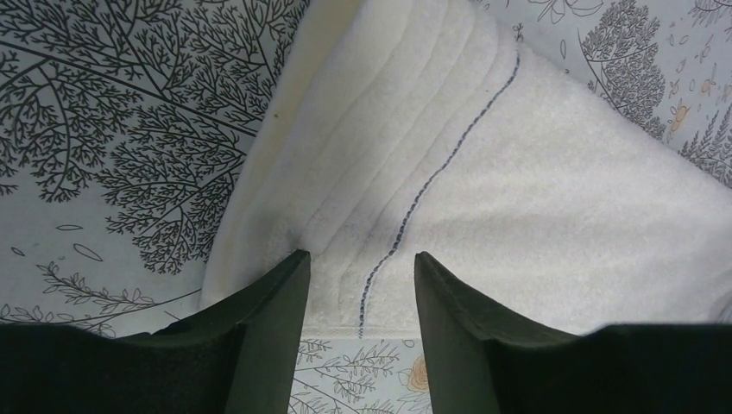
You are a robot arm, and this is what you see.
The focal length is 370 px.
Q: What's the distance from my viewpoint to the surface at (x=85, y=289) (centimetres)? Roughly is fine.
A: The camera sees the surface at (x=85, y=289) at a depth of 12 cm.
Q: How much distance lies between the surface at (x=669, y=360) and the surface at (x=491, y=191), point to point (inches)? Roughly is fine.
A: The surface at (x=669, y=360) and the surface at (x=491, y=191) sit about 7 in from each other.
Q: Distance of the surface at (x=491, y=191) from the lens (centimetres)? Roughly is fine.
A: The camera sees the surface at (x=491, y=191) at a depth of 20 cm.
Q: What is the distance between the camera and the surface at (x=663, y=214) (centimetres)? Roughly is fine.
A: The surface at (x=663, y=214) is at a depth of 28 cm.
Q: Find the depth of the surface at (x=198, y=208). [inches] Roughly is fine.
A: The z-distance from the camera to the surface at (x=198, y=208) is 5 in.
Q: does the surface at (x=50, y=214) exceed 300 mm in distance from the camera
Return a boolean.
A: false
